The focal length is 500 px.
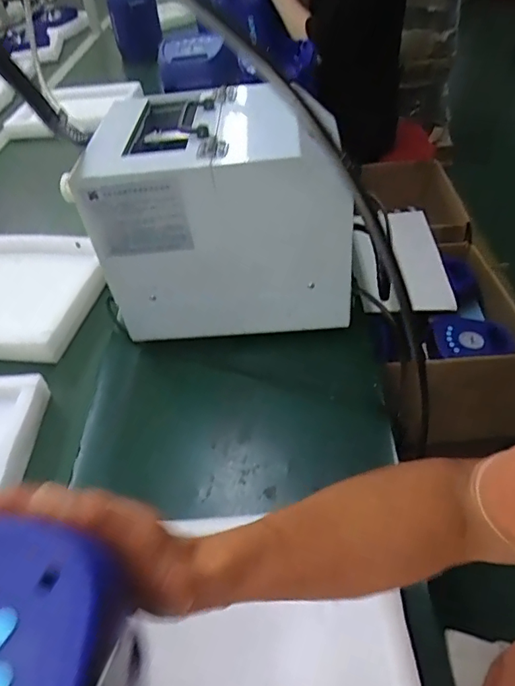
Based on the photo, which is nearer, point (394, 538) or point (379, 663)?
point (394, 538)

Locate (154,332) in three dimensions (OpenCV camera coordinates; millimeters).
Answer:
(-154, -15, 749)

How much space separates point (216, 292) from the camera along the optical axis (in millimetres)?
707

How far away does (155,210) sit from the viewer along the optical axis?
2.041ft

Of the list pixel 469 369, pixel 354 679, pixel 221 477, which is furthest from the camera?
pixel 469 369

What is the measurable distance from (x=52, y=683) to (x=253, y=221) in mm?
530

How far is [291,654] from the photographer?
0.454 meters

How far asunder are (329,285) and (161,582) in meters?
0.507

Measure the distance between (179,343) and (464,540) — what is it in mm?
502

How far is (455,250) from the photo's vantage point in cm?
129.8

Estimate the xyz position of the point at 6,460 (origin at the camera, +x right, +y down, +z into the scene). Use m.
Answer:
(-0.330, 0.155, 0.655)

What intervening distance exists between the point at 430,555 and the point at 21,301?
76.1cm

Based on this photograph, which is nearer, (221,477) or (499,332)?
(221,477)

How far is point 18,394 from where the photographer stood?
704mm

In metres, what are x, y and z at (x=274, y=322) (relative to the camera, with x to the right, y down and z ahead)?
(0.025, -0.031, 0.738)

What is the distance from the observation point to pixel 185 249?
0.659 metres

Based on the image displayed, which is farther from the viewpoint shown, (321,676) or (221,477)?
(221,477)

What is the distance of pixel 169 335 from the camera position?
0.753 meters

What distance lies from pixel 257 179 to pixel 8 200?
1.028 m

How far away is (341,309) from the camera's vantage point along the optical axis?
72.1cm

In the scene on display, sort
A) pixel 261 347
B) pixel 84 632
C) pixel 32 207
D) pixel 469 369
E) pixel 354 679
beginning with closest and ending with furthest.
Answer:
pixel 84 632 < pixel 354 679 < pixel 261 347 < pixel 469 369 < pixel 32 207

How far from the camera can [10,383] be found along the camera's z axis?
0.715 meters

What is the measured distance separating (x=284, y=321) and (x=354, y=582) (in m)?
0.441
